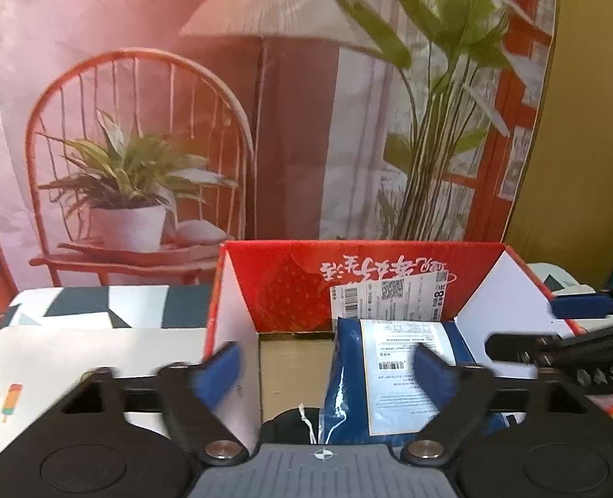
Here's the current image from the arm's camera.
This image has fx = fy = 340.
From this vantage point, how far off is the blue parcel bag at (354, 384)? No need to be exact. Maybe 29 centimetres.
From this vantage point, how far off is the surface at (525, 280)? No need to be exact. Maybe 30 centimetres.
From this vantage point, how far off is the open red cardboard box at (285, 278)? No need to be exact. Maybe 33 centimetres.
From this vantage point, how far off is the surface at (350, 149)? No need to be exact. Maybe 52 centimetres.
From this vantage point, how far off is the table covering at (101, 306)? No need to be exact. Maybe 41 centimetres.
